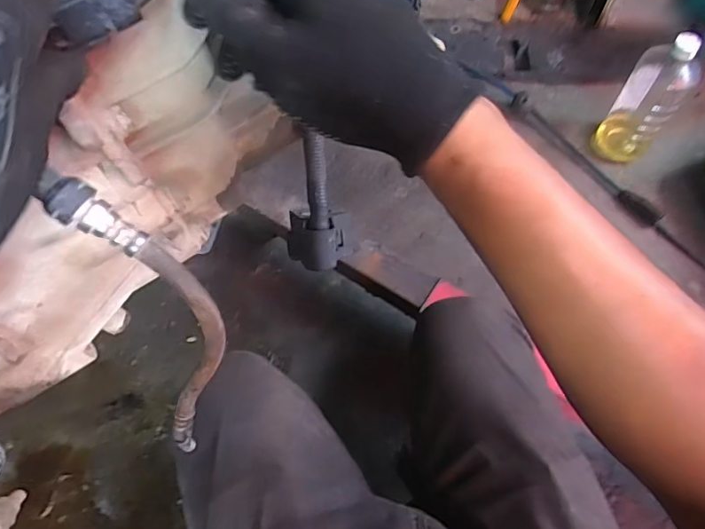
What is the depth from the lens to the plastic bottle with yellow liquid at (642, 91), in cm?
96.5
